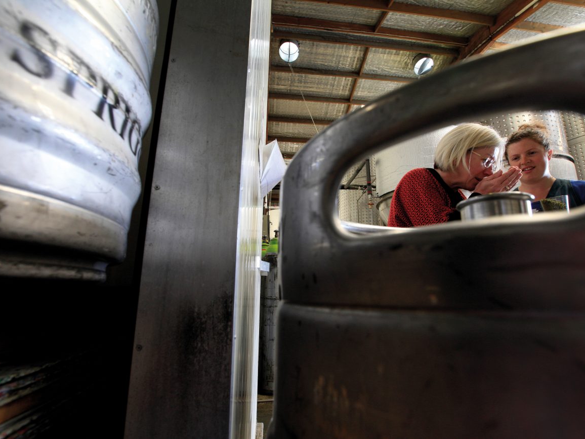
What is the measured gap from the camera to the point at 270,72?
4056 millimetres

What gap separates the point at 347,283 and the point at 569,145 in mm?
3684

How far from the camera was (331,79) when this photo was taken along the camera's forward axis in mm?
4242

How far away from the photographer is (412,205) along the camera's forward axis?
4.38 ft

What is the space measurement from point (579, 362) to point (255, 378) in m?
1.58

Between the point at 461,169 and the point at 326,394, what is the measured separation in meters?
1.36

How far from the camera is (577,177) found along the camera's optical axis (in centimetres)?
263

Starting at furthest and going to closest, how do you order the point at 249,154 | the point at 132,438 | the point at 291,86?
the point at 291,86, the point at 249,154, the point at 132,438

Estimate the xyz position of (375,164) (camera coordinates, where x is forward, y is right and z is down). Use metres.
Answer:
(4.09, 1.16, -0.76)

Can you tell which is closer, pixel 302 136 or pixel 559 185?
pixel 559 185

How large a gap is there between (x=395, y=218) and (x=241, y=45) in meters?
0.98

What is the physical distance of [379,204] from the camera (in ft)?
12.7

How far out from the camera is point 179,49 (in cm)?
78

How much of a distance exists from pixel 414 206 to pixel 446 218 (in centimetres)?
17

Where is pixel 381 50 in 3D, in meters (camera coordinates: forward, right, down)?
(3.77, 1.14, -2.15)

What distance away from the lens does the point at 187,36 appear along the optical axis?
78cm

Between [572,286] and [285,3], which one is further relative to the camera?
[285,3]

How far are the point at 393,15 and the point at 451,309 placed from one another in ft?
13.1

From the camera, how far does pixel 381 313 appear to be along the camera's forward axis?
11.5 inches

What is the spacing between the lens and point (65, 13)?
39cm

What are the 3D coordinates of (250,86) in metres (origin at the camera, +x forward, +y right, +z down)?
(0.89, -0.12, -0.39)

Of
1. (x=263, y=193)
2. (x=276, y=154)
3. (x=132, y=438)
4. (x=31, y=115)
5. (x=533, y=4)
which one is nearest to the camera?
(x=31, y=115)
